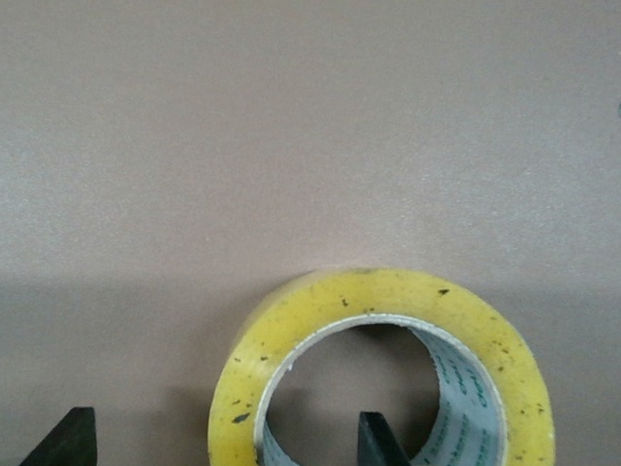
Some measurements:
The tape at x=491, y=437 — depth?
5.7 in

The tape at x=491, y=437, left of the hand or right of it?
Right

